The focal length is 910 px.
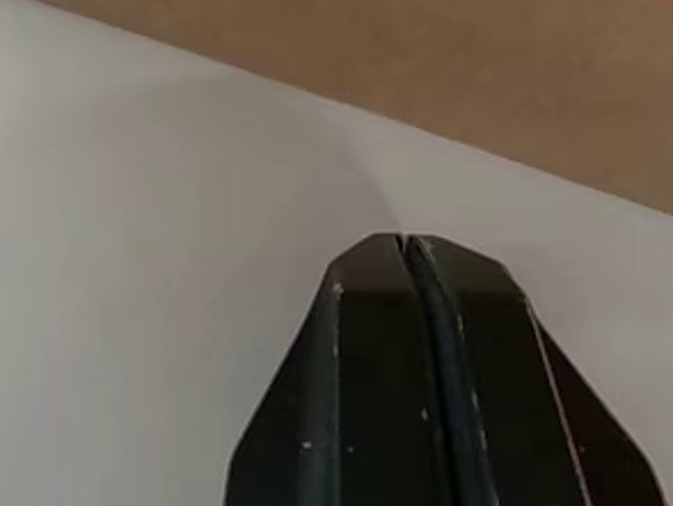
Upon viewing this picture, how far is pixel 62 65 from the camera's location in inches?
4.04

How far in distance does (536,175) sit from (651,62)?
0.097ft

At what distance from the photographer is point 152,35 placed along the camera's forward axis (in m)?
0.106

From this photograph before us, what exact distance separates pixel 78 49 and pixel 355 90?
0.033 meters

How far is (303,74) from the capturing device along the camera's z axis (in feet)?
0.353

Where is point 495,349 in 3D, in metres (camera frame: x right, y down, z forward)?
(0.012, 0.007, 0.070)

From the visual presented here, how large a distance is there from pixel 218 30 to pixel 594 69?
0.042 meters

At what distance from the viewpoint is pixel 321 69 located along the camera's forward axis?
0.347ft

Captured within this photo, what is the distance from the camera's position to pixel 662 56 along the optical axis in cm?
8.9

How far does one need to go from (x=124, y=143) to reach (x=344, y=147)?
26 mm

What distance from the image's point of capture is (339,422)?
62 millimetres

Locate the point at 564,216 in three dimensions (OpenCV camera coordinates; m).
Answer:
(0.029, -0.005, 0.117)

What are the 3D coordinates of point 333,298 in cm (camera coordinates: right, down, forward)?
(0.0, 0.4, 7.5)

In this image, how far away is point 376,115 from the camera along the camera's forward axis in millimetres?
113

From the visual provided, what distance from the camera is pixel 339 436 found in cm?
6.1

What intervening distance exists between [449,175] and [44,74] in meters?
0.050

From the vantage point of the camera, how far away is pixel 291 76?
0.109m
